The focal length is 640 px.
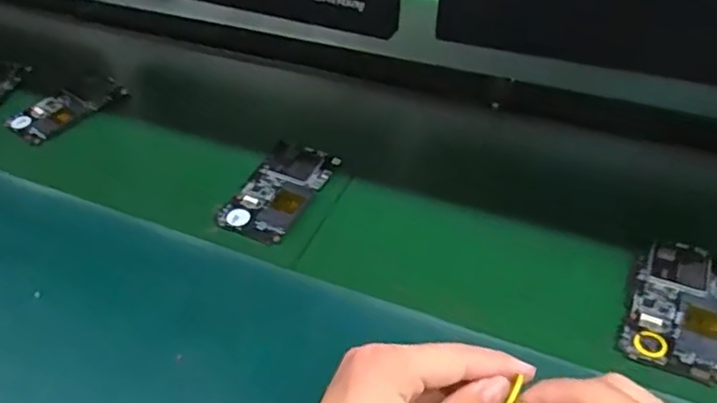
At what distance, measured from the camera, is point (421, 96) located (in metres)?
0.753

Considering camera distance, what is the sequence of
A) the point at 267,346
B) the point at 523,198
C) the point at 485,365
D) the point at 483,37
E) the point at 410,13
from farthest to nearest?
1. the point at 410,13
2. the point at 523,198
3. the point at 483,37
4. the point at 267,346
5. the point at 485,365

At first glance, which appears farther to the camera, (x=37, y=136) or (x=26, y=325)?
(x=37, y=136)

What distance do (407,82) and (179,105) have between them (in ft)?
0.889

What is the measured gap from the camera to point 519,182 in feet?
2.354

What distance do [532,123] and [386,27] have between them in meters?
0.190

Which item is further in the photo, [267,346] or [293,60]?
[293,60]

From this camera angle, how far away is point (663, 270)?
49.9 cm

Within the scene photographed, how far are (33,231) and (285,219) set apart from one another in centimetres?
20.8

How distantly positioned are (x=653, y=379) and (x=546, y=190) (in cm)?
31.0

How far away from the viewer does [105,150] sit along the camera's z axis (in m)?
0.698

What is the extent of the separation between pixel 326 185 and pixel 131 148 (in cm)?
27.2

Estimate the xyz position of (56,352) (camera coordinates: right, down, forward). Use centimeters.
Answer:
(-21.8, 10.9, 43.8)

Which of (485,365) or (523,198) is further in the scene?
(523,198)

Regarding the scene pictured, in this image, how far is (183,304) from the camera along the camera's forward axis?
47.0 centimetres

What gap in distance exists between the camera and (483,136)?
715mm

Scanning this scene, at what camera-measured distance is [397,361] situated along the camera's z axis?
0.987 feet

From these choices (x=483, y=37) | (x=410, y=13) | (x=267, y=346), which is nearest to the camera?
(x=267, y=346)

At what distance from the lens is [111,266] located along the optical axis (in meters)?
0.489

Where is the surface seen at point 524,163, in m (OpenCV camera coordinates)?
(0.180, -0.041, 0.717)

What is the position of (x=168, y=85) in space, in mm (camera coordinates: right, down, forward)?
(-227, -137, 747)

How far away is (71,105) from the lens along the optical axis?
2.214 feet

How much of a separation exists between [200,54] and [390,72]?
22.8 centimetres
